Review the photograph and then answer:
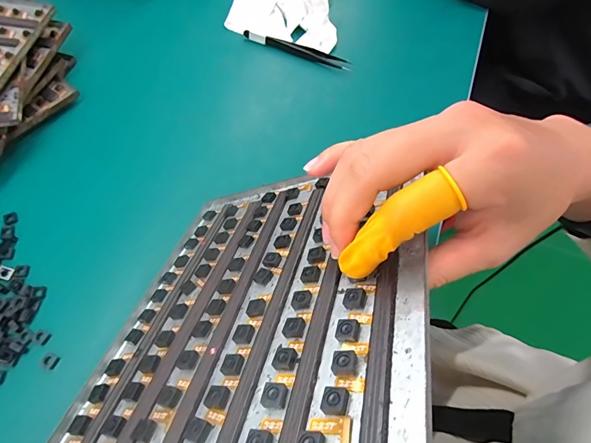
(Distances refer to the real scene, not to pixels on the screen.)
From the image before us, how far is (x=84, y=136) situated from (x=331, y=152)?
10.54 inches

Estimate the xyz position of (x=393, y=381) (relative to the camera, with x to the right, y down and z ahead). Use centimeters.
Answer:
(3.5, 5.7, 13.1)

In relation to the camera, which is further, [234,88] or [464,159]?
[234,88]

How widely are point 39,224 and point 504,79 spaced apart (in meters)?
0.694

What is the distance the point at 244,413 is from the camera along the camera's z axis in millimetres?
147

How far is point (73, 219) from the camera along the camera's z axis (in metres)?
0.315

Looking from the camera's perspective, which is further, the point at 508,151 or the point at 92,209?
the point at 92,209

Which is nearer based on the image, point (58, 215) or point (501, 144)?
point (501, 144)

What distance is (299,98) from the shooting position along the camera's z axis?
382 mm

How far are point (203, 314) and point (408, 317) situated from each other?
0.372ft

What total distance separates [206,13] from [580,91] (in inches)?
23.73

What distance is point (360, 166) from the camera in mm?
153

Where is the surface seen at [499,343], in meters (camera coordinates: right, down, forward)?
(0.214, 0.128, 0.389)

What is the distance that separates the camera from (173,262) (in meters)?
0.269

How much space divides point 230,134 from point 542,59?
554mm

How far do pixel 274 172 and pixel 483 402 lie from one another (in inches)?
10.16

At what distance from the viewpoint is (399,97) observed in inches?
15.12

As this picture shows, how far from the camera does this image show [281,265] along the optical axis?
8.36 inches

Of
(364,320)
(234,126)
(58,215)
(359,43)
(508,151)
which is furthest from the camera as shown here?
(359,43)

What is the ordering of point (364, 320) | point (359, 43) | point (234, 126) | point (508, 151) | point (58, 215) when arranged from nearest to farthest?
point (508, 151), point (364, 320), point (58, 215), point (234, 126), point (359, 43)

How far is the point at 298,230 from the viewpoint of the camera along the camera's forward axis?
23.0 centimetres

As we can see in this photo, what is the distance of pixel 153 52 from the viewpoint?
405 mm

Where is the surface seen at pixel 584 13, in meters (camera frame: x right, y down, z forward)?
(0.424, -0.306, 0.544)
